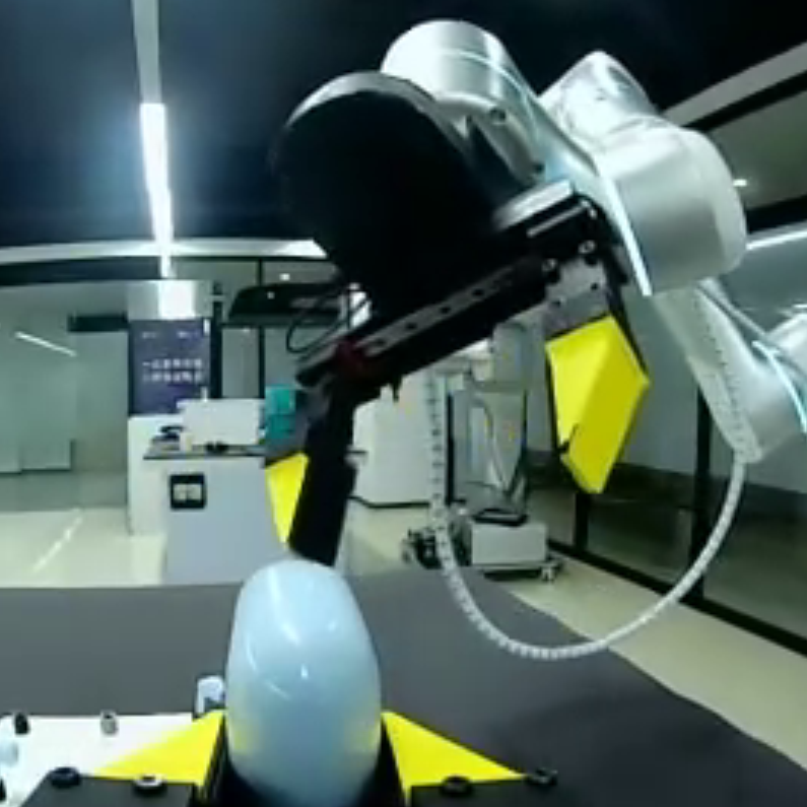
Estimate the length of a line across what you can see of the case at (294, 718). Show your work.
Real span ≈ 2.5 cm
Endpoints: (224, 714), (382, 723)
Apparent span = √((382 − 224)² + (723 − 714)²) = 158 px
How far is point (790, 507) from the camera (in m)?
2.333
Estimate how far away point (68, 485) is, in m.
4.781
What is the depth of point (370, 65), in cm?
274.9
